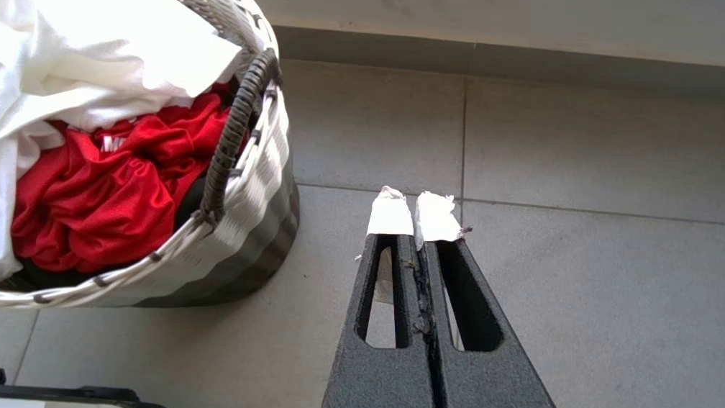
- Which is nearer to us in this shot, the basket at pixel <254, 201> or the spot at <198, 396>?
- the basket at pixel <254, 201>
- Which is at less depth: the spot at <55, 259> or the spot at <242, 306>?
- the spot at <55, 259>
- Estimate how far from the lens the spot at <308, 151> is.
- roughly 769 mm
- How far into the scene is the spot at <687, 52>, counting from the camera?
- roughly 708 mm
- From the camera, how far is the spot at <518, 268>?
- roughly 690 mm
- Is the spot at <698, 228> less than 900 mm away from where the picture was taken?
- yes
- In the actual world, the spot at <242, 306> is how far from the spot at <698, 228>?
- roughly 699 mm
